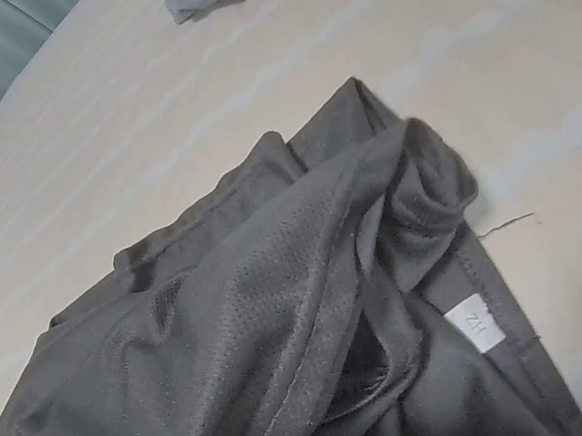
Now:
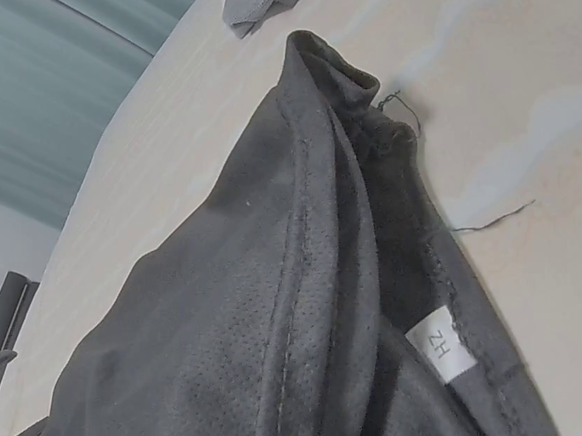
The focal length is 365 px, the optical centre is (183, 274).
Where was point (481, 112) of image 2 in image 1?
[467, 139]
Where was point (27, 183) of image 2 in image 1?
out of view
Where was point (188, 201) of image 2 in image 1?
[146, 190]
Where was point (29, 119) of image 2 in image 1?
out of view
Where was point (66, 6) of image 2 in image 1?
out of view
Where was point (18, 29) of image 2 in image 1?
out of view
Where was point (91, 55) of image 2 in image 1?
out of view
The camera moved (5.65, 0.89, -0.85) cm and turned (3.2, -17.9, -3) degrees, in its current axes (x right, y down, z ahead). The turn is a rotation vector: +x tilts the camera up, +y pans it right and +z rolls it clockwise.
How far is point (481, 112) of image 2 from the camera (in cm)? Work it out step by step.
Match in image 1: (467, 139)
Lens distortion: too large to triangulate
Estimated depth: about 9.1 cm
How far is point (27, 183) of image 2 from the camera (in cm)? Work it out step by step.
Match in image 1: out of view, so can't triangulate
Estimated depth: about 235.4 cm
